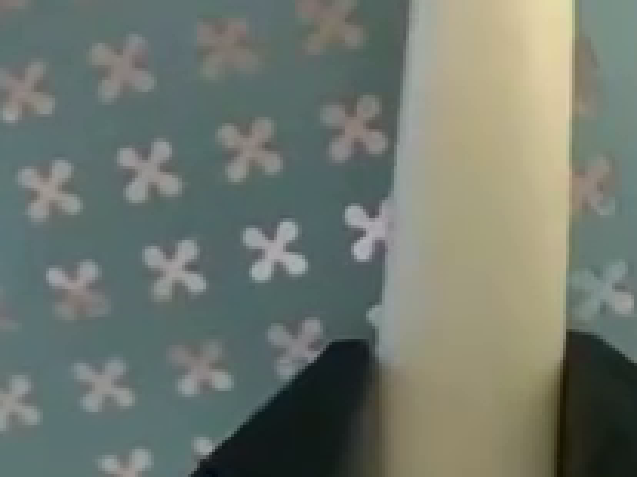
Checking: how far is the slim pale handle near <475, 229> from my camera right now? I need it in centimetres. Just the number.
9.9
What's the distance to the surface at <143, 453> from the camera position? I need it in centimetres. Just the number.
11.5
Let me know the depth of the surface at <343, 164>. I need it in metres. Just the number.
0.104
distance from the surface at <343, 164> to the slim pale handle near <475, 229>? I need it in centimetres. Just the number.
1.5
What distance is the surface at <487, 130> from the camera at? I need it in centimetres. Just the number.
9.7
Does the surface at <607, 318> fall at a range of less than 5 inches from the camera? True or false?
true
